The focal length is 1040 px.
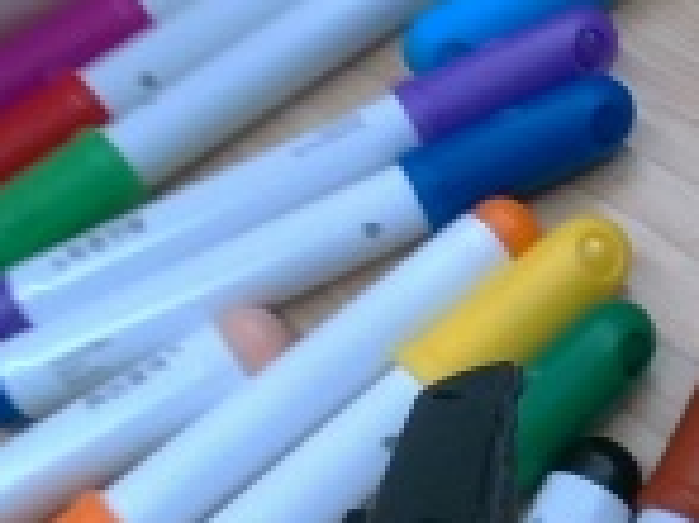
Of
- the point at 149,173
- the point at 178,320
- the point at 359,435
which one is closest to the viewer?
the point at 359,435

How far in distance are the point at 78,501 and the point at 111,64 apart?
9.3 cm

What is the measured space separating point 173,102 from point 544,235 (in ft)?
0.252

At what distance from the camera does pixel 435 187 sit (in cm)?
19.6

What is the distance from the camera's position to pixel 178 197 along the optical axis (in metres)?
0.206

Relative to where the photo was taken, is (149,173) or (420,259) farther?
(149,173)

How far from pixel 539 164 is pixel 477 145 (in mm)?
12

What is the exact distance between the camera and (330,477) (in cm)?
16.8

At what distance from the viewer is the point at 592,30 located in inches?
8.19

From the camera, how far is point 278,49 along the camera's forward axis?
22.2 cm

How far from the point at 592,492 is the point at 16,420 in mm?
102

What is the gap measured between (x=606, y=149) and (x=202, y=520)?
0.330 ft

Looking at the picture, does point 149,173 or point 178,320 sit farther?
point 149,173

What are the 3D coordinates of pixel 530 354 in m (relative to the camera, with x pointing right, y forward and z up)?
(0.031, 0.174, -0.016)

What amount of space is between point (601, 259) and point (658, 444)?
0.112 feet

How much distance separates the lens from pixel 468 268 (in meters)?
0.185

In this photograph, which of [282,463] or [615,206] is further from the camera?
[615,206]

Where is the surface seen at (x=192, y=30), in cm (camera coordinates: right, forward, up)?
(-3.0, 23.0, 4.7)

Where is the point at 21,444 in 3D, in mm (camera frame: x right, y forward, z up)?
(-53, 185, -31)

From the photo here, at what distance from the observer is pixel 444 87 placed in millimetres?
206

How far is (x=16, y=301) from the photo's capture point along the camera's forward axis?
201 millimetres

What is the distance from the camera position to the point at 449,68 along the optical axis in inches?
8.20

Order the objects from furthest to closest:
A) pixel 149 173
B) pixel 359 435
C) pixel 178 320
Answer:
pixel 149 173
pixel 178 320
pixel 359 435
